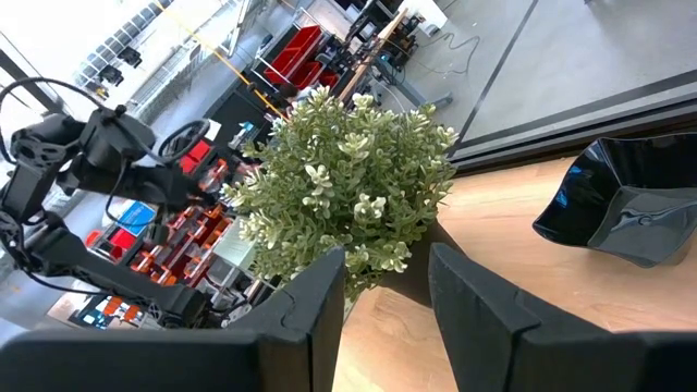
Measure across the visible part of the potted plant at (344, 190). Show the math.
Actual size ≈ 14.5 cm
Edges: (261, 169), (436, 214)
Apparent size = sqrt((436 - 261)^2 + (214 - 169)^2) = 181 px
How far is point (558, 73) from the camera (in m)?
1.963
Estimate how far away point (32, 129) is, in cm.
46.7
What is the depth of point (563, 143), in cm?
32.0
